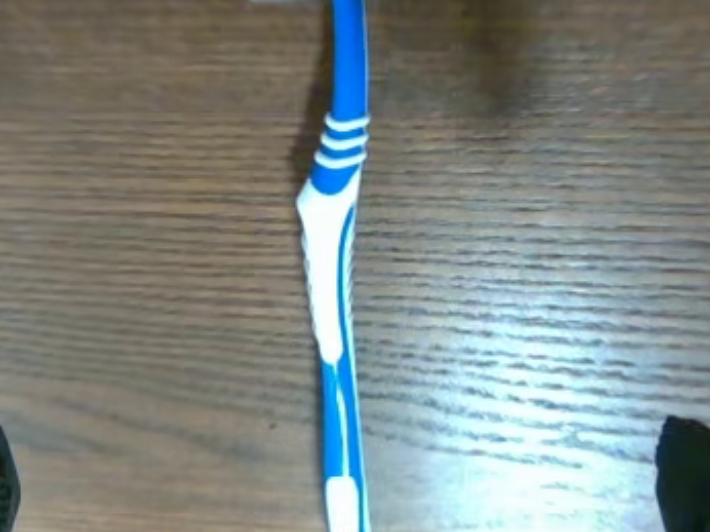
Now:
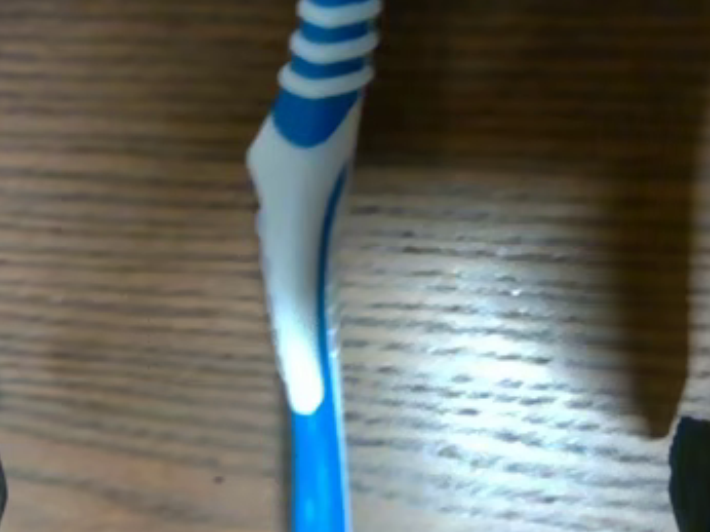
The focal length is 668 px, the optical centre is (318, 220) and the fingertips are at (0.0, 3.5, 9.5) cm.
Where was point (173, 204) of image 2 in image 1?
[246, 232]
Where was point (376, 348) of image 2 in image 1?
[377, 326]
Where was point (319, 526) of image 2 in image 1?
[341, 464]
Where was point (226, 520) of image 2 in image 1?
[277, 458]
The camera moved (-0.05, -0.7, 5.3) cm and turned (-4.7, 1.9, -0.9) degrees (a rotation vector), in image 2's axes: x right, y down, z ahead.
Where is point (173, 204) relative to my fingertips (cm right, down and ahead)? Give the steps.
Same point in image 1: (246, 232)
Lens distortion: small
Without the rotation = (246, 232) rotated by (4.7, -1.9, 0.9) degrees = (224, 176)
Parallax in x = 224 - 173 = 51 px
Pixels from centre = 224 - 318 = -94 px
Depth = (focal length * move right - pixels from centre * move ahead) / parallax = (668 * (-0.05) - (-94) * 5.3) / 51 = (-33.4 - (-498.2)) / 51 = 464.8 / 51 = 9.1 cm
Right of the camera = (x - centre x) * depth / focal length = (173 - 318) * 9.1 / 668 = -2.0 cm
Down from the camera = (y - centre y) * depth / focal length = (204 - 220) * 9.1 / 668 = -0.2 cm
From the fingertips = (right, down, depth) - fingertips = (-2.0, -0.2, 9.1) - (0.0, 3.5, 9.5) = (-2.0, -3.7, -0.4) cm
If I closed now, would that point be between the fingertips? no
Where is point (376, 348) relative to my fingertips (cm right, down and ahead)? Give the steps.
Same point in image 1: (377, 326)
Lens distortion: small
Without the rotation = (377, 326) rotated by (4.7, -1.9, 0.9) degrees = (353, 271)
Parallax in y = 271 - 348 = -77 px
Pixels from centre = 271 - 220 = 51 px
Depth = (focal length * move down - pixels from centre * move ahead) / parallax = (668 * (-0.7) - 51 * 5.3) / (-77) = (-467.6 - 270.3) / (-77) = -737.9 / (-77) = 9.6 cm
Right of the camera = (x - centre x) * depth / focal length = (376 - 318) * 9.6 / 668 = 0.8 cm
Down from the camera = (y - centre y) * depth / focal length = (348 - 220) * 9.6 / 668 = 1.8 cm
From the fingertips = (right, down, depth) - fingertips = (0.8, 1.8, 9.6) - (0.0, 3.5, 9.5) = (0.8, -1.7, 0.1) cm
If I closed now, would that point be between the fingertips? maybe
